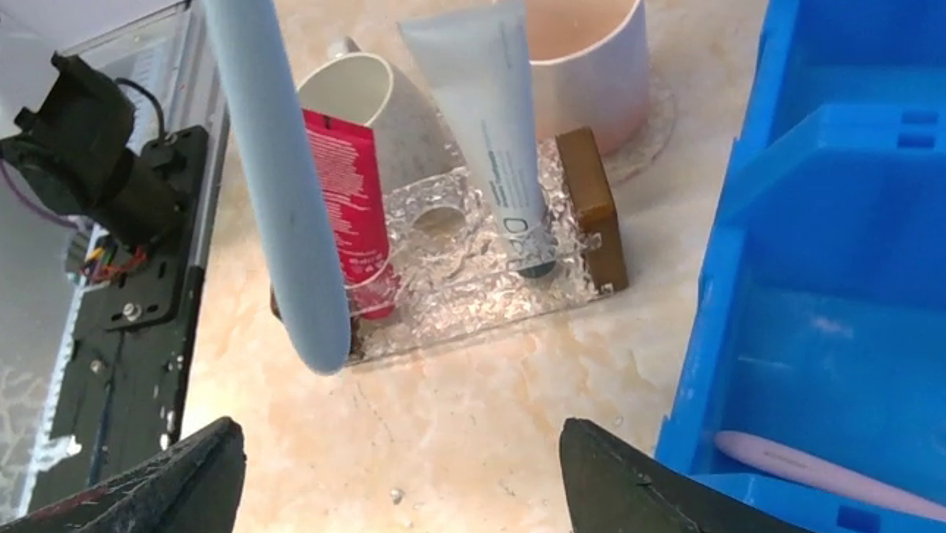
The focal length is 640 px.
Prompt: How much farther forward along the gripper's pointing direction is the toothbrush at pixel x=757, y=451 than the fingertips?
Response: 0.073 meters ahead.

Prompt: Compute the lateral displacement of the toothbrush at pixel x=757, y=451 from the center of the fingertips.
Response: From here, 0.162 meters to the right.

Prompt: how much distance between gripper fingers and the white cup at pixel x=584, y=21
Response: 0.330 meters in a straight line.

